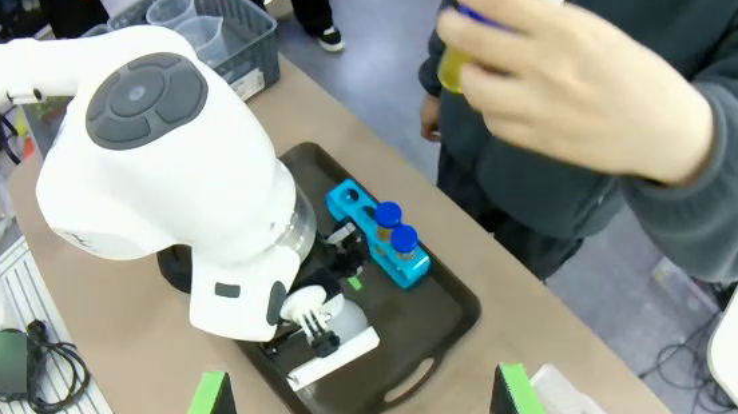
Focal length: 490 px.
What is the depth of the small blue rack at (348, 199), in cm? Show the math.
Real size: about 17.5 cm
Opposite edges: (333, 189), (421, 277)
Apparent size = sqrt((421 - 333)^2 + (277 - 189)^2) = 124 px
Depth = focal length * real size / apparent size = 490 * 17.5 / 124 = 69.2 cm
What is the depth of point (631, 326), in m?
1.512
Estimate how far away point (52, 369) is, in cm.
78.3
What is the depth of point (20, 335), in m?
0.785
